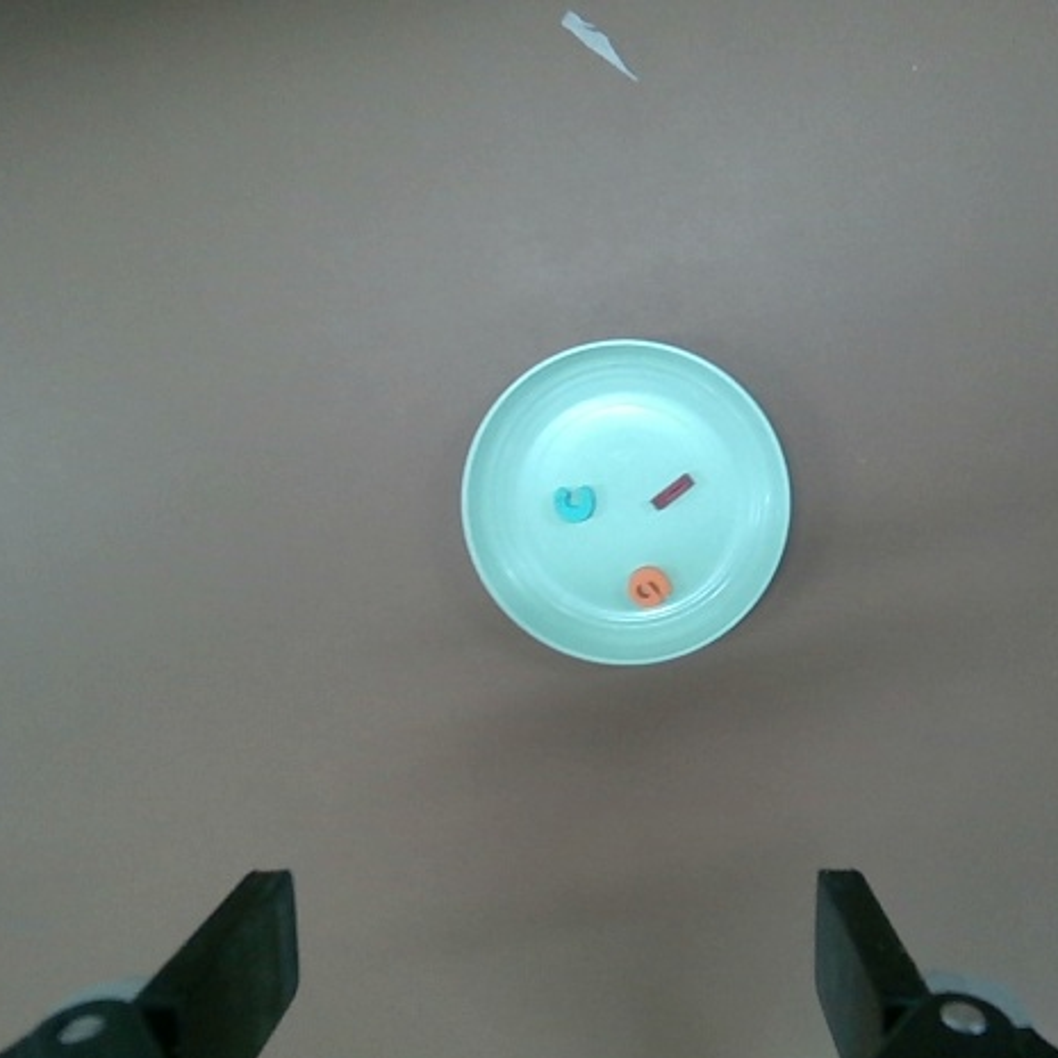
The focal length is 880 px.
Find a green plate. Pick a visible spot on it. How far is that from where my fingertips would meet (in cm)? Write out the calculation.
Where the fingertips would meet: pixel (559, 889), depth ~ 16.4 cm
Green plate: pixel (620, 419), depth ~ 54.1 cm
Forward = object depth - fingertip depth = 54.1 - 16.4 = 37.7 cm
Right of the fingertips ~ 1.4 cm
Down from the fingertips ~ -14.6 cm
Distance = sqrt(forward**2 + right**2 + down**2) = sqrt(37.7**2 + 1.4**2 + (-14.6)**2) = 40.5 cm
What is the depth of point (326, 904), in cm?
62.2
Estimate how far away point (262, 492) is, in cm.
56.9
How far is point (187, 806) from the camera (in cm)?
61.4
